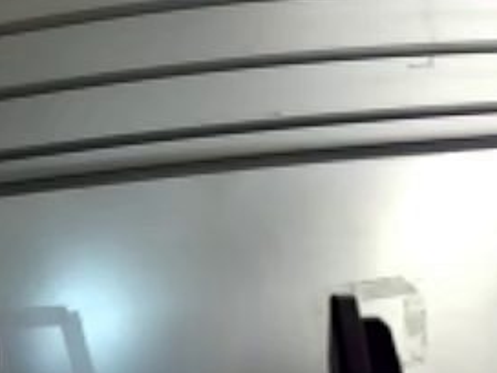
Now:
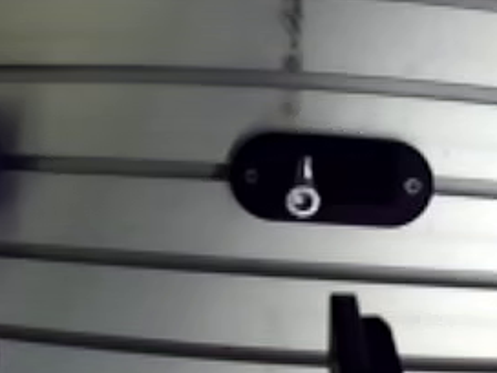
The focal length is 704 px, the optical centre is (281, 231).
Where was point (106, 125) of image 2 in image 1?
out of view
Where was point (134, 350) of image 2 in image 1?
out of view
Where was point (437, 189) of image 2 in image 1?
out of view
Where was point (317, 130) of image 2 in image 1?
out of view
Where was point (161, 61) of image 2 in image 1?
out of view
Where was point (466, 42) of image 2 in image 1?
out of view
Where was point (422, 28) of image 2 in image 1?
out of view
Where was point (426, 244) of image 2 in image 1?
out of view
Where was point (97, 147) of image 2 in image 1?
out of view
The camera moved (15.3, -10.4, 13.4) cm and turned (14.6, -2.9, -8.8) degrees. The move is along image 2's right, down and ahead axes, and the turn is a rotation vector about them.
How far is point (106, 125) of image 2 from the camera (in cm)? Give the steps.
Same point in image 1: out of view, so can't triangulate
Depth by eye ≈ 36.6 cm
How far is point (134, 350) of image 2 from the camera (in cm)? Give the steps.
Same point in image 1: out of view, so can't triangulate
Depth by eye ≈ 39.1 cm
